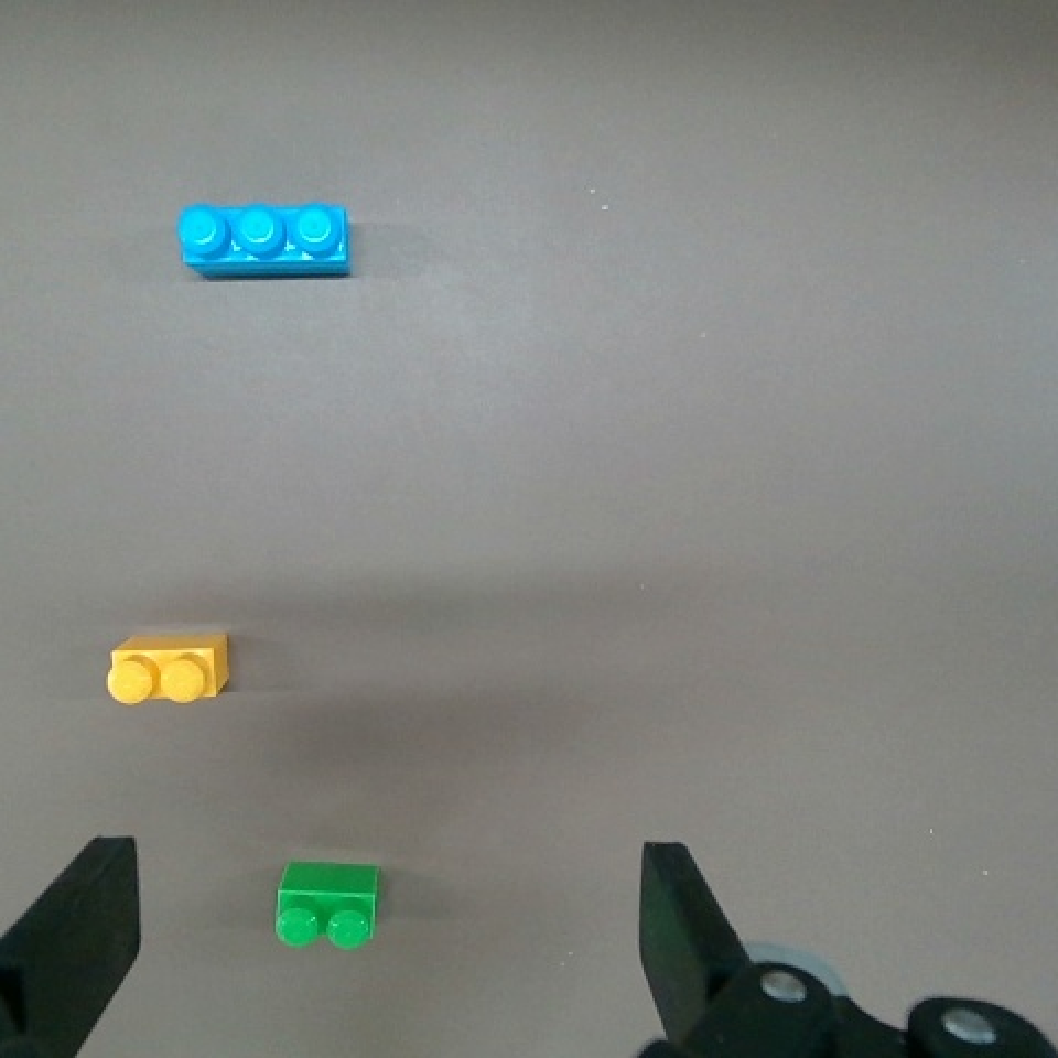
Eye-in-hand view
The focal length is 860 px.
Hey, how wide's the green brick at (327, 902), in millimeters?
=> 65 mm.
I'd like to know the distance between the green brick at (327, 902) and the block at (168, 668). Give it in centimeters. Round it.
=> 19 cm.
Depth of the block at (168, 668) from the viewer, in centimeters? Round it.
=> 51 cm.
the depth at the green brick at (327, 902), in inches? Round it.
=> 22 in.
